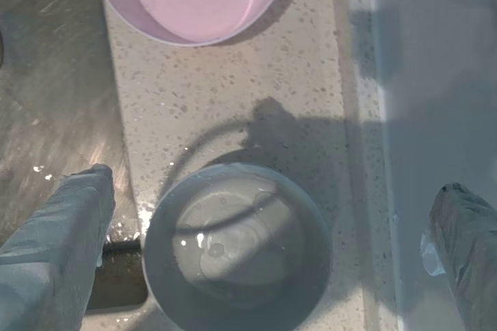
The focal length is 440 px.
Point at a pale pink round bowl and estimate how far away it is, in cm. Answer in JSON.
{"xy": [189, 7], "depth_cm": 30.1}
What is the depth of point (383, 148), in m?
0.269
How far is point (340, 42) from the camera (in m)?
0.291
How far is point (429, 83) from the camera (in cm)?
23.8
